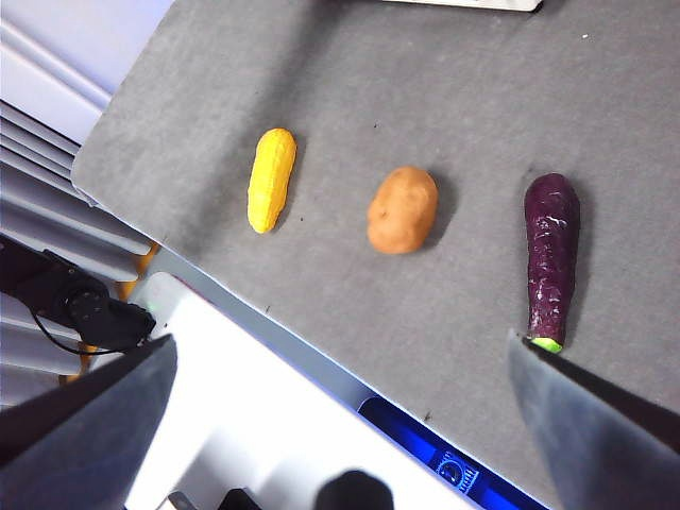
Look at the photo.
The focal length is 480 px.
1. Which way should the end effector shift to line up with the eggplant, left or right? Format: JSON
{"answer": "right"}
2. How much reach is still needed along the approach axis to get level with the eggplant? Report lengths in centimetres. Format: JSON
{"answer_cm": 24.6}
